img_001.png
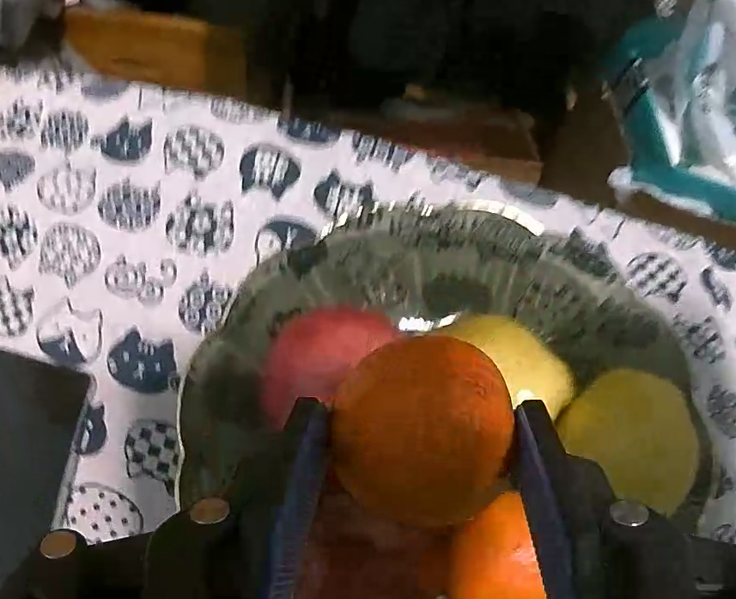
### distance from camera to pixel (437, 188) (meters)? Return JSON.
{"estimate_m": 0.316}

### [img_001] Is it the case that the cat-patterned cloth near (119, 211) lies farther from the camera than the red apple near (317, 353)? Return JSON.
{"estimate": true}

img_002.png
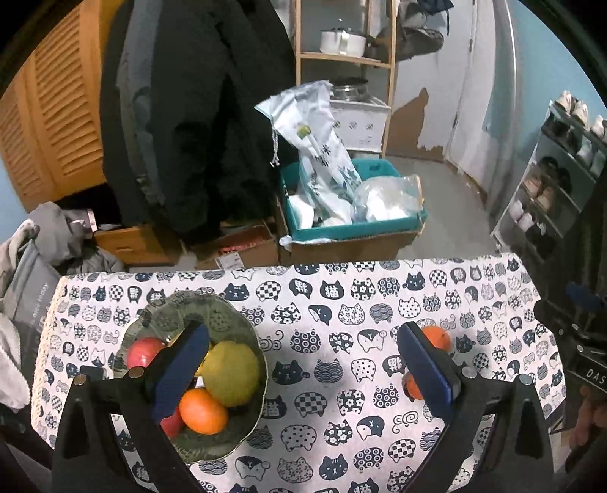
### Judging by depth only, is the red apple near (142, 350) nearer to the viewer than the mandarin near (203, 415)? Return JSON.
{"estimate": false}

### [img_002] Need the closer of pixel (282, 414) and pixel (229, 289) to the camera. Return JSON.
{"estimate": "pixel (282, 414)"}

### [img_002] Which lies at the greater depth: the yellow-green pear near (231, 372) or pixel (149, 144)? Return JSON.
{"estimate": "pixel (149, 144)"}

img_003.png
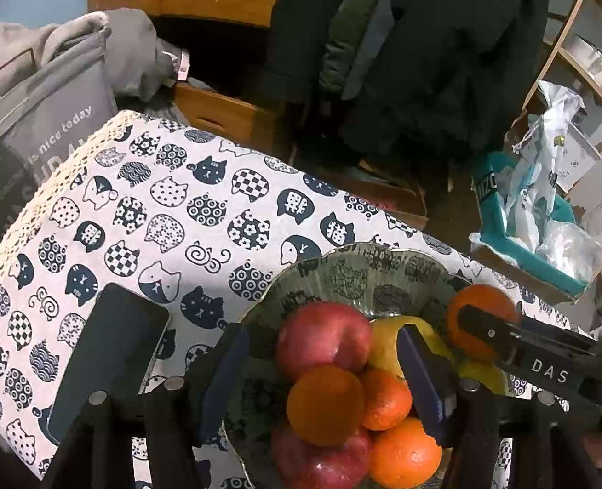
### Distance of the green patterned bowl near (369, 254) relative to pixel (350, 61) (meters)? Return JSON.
{"estimate_m": 0.320}

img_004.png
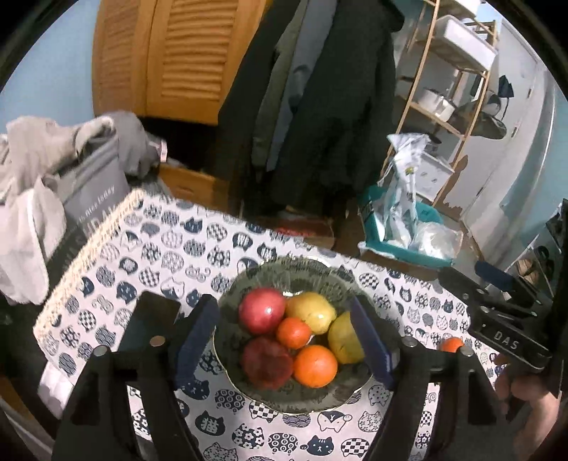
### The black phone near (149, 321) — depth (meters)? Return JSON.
{"estimate_m": 0.270}

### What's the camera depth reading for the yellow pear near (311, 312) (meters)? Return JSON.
{"estimate_m": 0.291}

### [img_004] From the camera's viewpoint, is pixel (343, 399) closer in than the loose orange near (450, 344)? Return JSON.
{"estimate": true}

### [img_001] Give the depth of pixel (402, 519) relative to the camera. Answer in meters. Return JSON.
{"estimate_m": 0.113}

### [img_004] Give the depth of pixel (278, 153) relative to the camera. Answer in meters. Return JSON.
{"estimate_m": 0.527}

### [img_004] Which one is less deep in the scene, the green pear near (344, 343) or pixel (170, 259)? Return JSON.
{"estimate": "green pear near (344, 343)"}

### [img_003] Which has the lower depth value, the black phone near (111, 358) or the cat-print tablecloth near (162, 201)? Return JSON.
{"estimate": "black phone"}

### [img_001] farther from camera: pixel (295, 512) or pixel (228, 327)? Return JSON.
{"estimate": "pixel (228, 327)"}

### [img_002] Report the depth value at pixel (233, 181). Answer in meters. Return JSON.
{"estimate_m": 0.570}

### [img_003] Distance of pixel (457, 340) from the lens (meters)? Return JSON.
{"estimate_m": 0.176}

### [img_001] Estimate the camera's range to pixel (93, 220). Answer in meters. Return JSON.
{"estimate_m": 0.290}

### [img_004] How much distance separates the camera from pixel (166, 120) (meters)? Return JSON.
{"estimate_m": 0.712}

